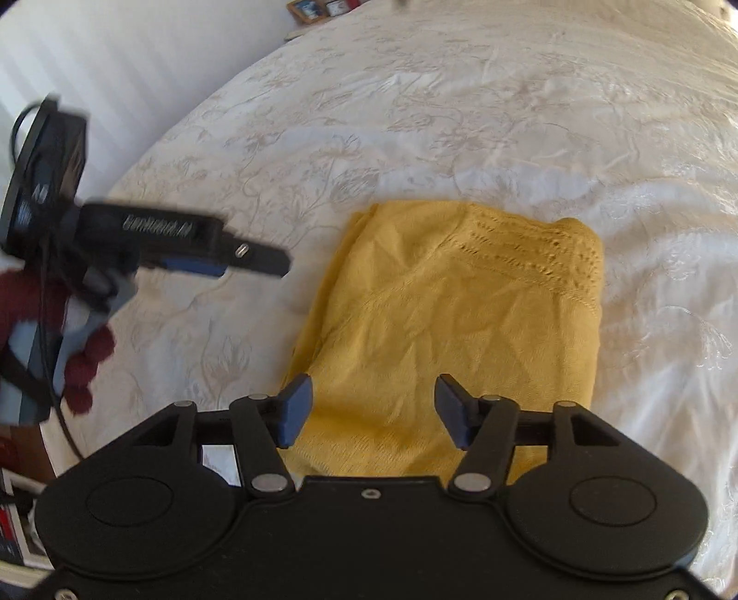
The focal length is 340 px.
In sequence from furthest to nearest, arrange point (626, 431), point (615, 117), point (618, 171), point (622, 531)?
point (615, 117)
point (618, 171)
point (626, 431)
point (622, 531)

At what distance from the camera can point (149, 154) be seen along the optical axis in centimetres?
56.8

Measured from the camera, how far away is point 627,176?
25.8 centimetres

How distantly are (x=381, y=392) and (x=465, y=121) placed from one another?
1.104 ft

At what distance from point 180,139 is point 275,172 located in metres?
0.37

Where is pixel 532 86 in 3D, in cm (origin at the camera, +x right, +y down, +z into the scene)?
(23.1, -31.5, 38.9)

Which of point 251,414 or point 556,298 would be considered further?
point 556,298

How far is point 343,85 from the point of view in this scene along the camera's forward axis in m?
0.53

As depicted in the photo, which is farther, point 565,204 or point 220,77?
point 220,77

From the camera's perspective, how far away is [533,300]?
211 mm

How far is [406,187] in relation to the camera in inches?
13.10

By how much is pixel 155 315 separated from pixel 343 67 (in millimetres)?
600

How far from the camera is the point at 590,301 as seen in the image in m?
0.20

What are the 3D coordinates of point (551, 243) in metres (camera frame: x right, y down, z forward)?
(0.131, -0.044, 0.227)

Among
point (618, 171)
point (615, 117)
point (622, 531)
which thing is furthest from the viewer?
point (615, 117)

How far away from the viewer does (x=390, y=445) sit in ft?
0.67

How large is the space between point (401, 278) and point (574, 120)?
309 millimetres

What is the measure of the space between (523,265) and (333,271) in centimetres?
15.5

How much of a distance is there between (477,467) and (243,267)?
6.31 inches

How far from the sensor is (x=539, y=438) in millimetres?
85

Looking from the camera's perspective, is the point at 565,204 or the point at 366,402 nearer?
the point at 366,402

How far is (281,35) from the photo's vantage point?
1367 millimetres

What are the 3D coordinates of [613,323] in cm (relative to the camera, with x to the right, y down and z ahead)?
(17.2, 1.5, 20.3)
